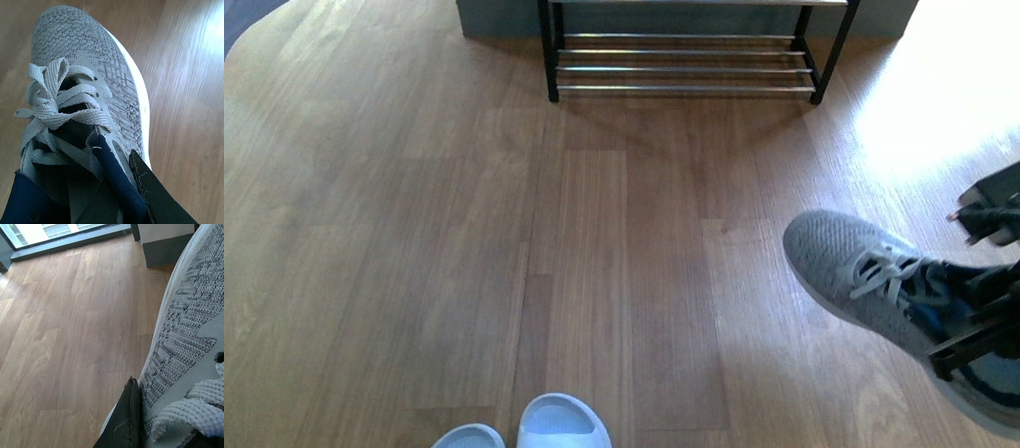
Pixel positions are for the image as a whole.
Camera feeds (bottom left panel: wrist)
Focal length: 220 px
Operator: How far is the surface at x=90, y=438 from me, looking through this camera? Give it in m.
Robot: 0.566
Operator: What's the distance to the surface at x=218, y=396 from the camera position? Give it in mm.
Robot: 59
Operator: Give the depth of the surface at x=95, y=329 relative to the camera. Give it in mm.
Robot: 808
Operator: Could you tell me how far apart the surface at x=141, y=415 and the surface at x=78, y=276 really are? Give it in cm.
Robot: 103.3
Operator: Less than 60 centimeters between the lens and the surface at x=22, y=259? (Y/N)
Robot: N
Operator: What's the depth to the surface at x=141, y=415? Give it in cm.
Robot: 7.6
